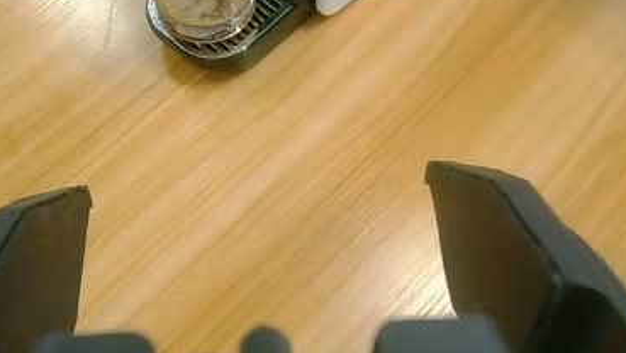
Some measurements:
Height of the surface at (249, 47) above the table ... 2 centimetres
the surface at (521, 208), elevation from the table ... 20 centimetres
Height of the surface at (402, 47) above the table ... 0 centimetres
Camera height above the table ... 28 centimetres
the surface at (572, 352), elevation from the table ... 20 centimetres
